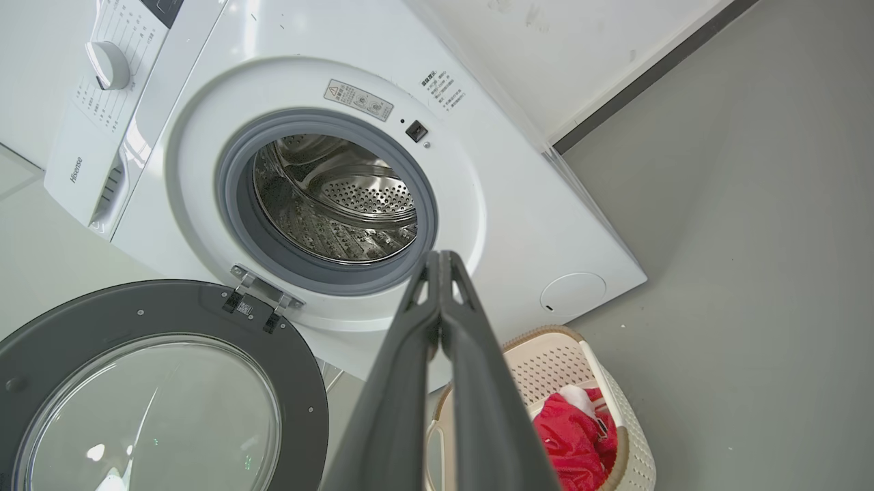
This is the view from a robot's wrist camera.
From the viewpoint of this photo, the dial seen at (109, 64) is 39 centimeters away.
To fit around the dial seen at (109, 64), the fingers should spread 4 centimeters.
